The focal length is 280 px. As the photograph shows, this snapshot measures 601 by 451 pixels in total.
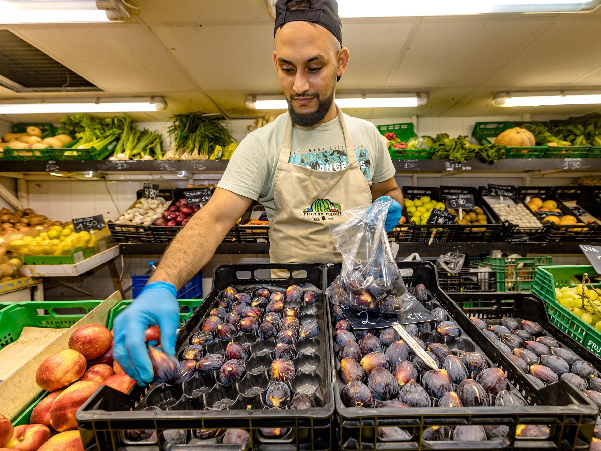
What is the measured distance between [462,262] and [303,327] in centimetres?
252

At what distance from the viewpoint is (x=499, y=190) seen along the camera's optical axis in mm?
3677

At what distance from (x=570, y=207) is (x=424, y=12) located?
3.40 m

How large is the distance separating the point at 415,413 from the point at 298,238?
1.29 meters

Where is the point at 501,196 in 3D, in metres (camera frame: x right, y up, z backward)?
(2.75, 0.40, -3.63)

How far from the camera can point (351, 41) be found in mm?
2359

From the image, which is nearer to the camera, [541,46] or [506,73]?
[541,46]

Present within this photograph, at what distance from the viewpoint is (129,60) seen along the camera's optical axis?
8.86 ft

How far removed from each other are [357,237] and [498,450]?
804 millimetres

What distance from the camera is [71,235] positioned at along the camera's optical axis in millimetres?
3377

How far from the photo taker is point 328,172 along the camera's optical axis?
1696 mm

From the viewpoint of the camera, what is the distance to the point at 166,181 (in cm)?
437

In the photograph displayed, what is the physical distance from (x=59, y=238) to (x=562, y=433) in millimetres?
4499

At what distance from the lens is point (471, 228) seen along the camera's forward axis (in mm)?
3005

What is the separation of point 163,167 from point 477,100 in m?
3.97

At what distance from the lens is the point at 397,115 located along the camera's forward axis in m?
3.96

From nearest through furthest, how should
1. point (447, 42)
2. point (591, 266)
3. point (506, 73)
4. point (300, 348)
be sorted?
point (300, 348), point (591, 266), point (447, 42), point (506, 73)

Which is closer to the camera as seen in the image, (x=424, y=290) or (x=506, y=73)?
(x=424, y=290)

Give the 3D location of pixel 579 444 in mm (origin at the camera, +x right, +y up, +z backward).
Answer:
(591, -462, -555)

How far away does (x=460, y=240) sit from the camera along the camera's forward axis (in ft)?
10.2

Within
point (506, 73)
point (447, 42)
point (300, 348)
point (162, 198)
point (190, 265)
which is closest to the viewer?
point (300, 348)

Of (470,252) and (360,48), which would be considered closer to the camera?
(360,48)

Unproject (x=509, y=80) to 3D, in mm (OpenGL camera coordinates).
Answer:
(2344, 1613, -2971)
